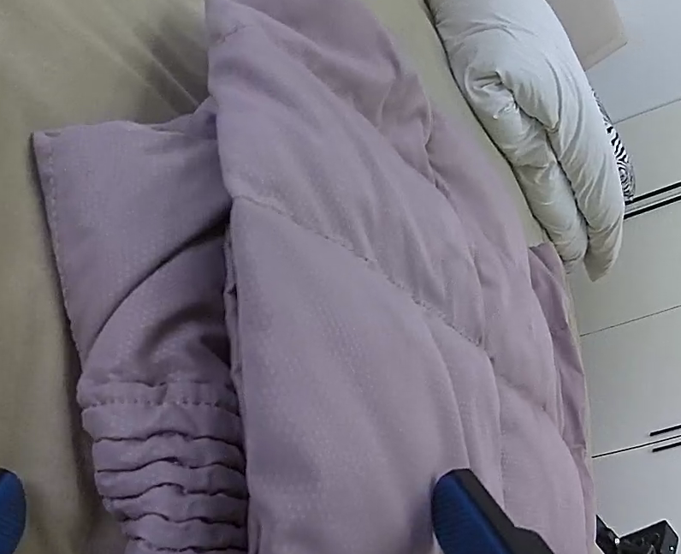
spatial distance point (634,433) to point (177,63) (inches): 75
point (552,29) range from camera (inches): 36
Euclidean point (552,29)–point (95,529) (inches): 43
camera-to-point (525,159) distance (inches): 38
